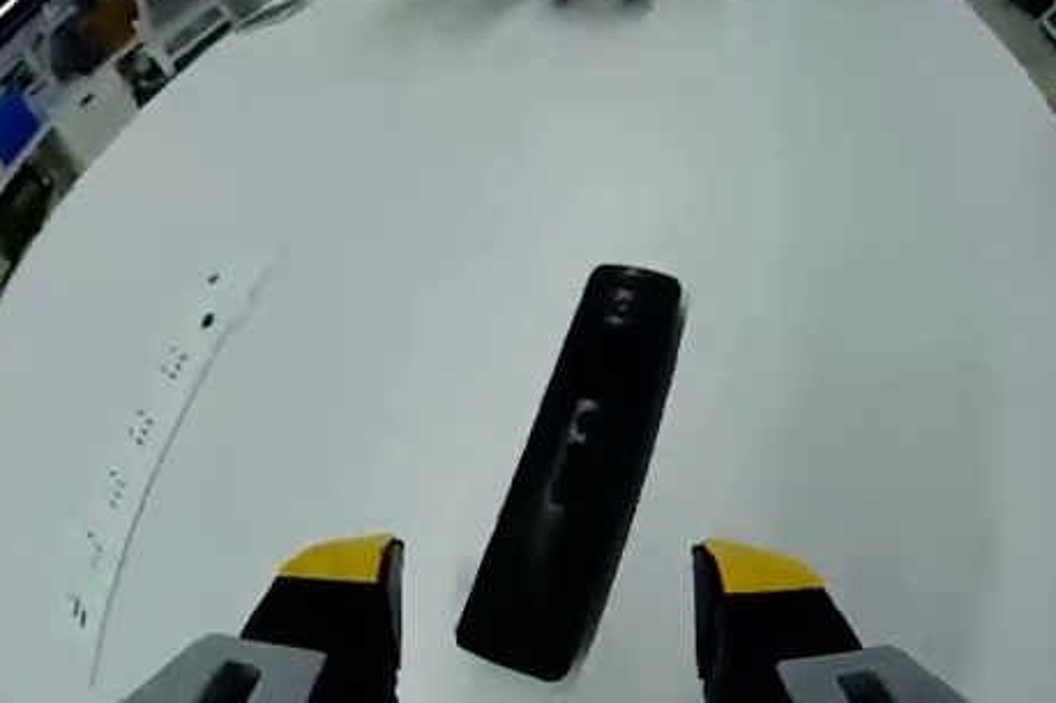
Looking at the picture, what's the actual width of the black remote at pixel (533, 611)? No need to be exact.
4 centimeters or so.

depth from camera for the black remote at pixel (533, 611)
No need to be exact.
It's 13 centimeters away.

